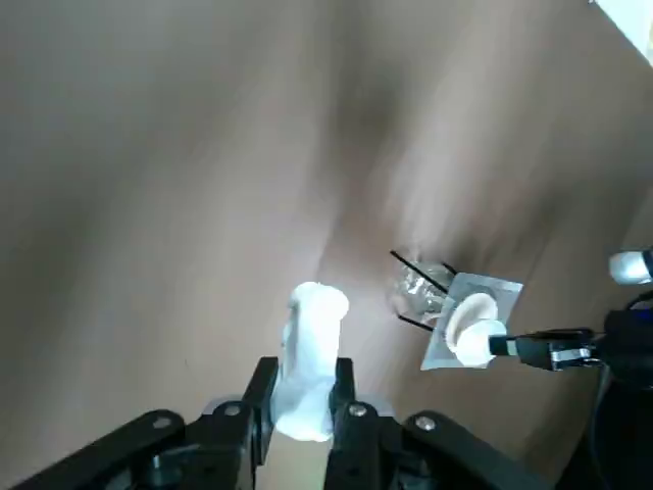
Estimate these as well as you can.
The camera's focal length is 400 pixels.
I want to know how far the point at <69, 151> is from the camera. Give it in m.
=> About 0.352 m.
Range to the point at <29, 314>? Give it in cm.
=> About 37.6 cm.
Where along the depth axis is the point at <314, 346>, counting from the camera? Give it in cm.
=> About 14.2 cm.
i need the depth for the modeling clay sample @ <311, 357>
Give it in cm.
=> About 14.1 cm.
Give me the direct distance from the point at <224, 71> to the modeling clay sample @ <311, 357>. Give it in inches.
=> About 13.5 in.
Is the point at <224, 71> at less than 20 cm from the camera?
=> No.
